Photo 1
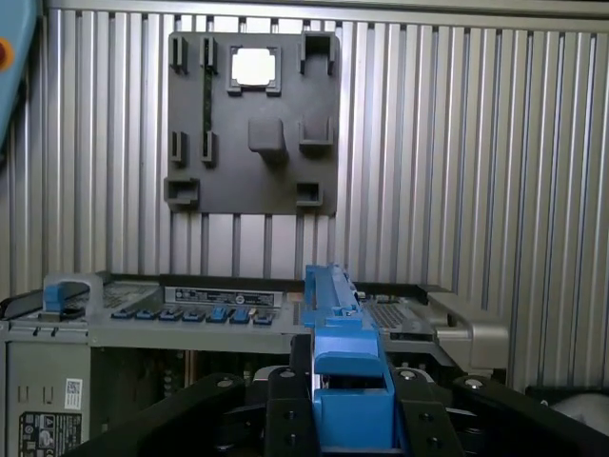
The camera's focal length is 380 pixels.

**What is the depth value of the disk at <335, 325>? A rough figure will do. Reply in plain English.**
Roughly 0.12m.

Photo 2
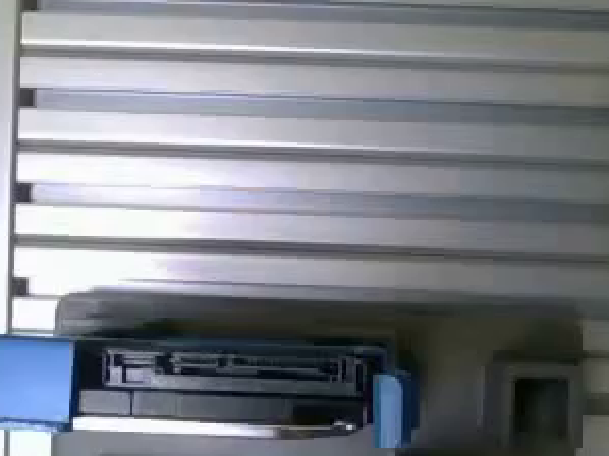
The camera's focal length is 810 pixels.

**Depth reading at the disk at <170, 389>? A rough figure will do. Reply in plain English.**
That's 0.19m.

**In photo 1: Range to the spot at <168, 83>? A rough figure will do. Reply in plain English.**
That's 0.45m.

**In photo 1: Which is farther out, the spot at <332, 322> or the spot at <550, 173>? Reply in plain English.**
It would be the spot at <550, 173>.

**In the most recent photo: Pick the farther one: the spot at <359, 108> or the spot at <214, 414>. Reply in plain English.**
The spot at <359, 108> is the more distant one.

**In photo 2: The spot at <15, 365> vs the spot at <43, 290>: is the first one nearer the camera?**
yes

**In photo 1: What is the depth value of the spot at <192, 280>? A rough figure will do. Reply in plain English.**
Depth: 0.45m.

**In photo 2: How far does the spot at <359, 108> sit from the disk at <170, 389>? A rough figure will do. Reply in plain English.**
About 0.19m.

